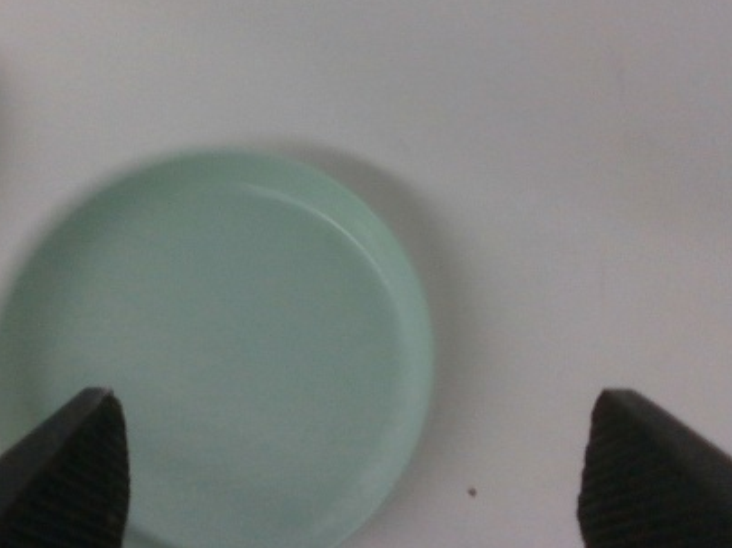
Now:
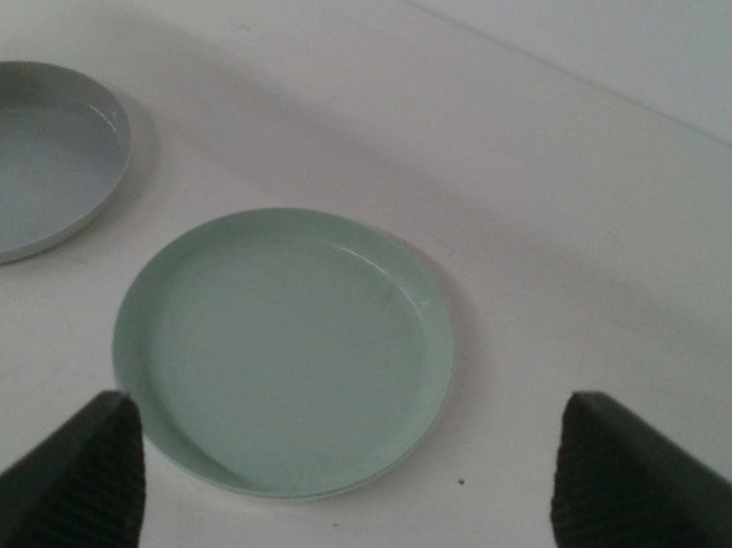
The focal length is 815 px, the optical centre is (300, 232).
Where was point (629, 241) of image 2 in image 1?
[621, 79]
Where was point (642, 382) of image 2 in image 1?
[670, 285]
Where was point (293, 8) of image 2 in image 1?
out of view
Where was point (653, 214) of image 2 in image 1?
[646, 29]
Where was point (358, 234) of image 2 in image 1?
[264, 170]
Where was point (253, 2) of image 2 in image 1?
out of view
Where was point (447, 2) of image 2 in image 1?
out of view
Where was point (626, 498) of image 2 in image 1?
on the gripper
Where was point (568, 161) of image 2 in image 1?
out of view
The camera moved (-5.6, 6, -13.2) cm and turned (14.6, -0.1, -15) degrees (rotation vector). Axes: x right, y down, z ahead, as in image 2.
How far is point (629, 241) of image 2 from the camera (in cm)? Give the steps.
Same point in image 1: (621, 79)
Lens distortion: small
With the camera's turn undone = (621, 79) rotated by (-14.6, 0.1, 15) degrees = (624, 374)
Parallax in y = 374 − 241 = 133 px
Pixels from centre = 374 − 232 = 142 px
Depth = (focal length × move down − pixels from centre × move ahead) ÷ parallax = (815 × 6 − 142 × (-13.2)) ÷ 133 = (4890 − (-1874.4)) ÷ 133 = 6764.4 ÷ 133 = 50.9 cm
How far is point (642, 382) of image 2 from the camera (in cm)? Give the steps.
Same point in image 1: (670, 285)
Lens distortion: small
With the camera's turn undone = (670, 285) rotated by (-14.6, 0.1, 15) degrees = (640, 603)
Parallax in y = 603 − 382 = 221 px
Pixels from centre = 603 − 232 = 371 px
Depth = (focal length × move down − pixels from centre × move ahead) ÷ parallax = (815 × 6 − 371 × (-13.2)) ÷ 221 = (4890 − (-4897.2)) ÷ 221 = 9787.2 ÷ 221 = 44.3 cm
